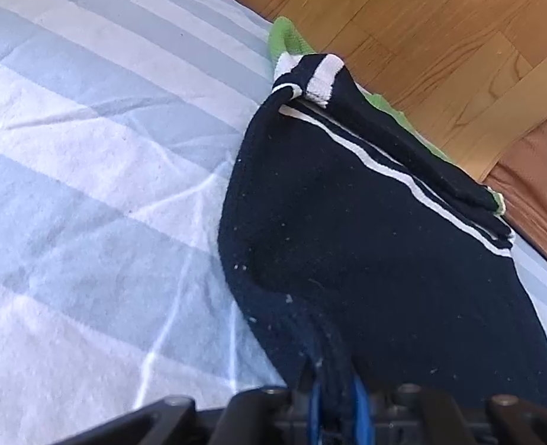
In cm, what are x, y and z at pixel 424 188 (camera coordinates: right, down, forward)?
(15.4, -3.7, 43.4)

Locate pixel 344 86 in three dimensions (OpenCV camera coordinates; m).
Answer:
(0.072, -0.145, 0.452)

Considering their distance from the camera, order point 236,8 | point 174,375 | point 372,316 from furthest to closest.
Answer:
point 236,8, point 372,316, point 174,375

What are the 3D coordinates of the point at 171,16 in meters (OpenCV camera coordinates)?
(-0.103, -0.198, 0.388)

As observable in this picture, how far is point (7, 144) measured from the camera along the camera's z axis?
18.3 cm

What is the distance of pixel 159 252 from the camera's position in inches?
7.91

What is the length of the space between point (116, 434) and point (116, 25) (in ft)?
1.058

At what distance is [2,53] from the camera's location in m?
0.216

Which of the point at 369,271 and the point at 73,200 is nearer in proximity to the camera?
the point at 73,200

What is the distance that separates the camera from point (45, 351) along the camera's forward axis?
0.138 metres

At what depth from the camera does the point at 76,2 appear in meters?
0.301

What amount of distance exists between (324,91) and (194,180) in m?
0.214

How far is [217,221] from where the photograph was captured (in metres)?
0.236

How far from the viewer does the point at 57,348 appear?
0.141m

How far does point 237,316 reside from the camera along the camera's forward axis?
0.202 m

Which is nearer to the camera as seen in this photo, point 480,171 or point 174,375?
point 174,375

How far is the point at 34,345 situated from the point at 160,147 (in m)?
0.142

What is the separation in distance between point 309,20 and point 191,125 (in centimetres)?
39.7

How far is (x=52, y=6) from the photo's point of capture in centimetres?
27.7

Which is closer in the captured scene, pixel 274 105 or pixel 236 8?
pixel 274 105

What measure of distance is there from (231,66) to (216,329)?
0.273 m

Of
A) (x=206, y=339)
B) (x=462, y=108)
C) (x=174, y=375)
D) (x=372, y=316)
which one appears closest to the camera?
(x=174, y=375)

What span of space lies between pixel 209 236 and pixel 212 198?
2.9 centimetres
